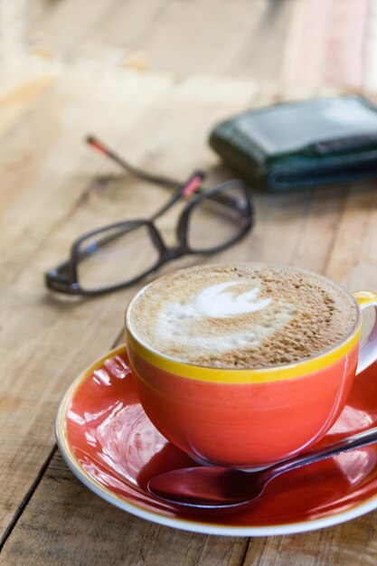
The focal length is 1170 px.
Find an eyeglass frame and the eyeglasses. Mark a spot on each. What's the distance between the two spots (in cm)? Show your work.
Eyeglass frame: at (166, 253), depth ≈ 69.3 cm
Eyeglasses: at (146, 240), depth ≈ 72.4 cm
Offset across the image ≈ 1.6 cm
Depth offset = 72.4 - 69.3 = 3.1 cm
Total distance = √(offset across the image² + depth offset²) = √(1.6² + 3.1²) = 3.5 cm
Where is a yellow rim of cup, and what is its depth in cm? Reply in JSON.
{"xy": [248, 372], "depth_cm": 46.2}
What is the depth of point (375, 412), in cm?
51.4
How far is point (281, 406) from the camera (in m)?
0.470
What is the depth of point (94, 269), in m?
0.691
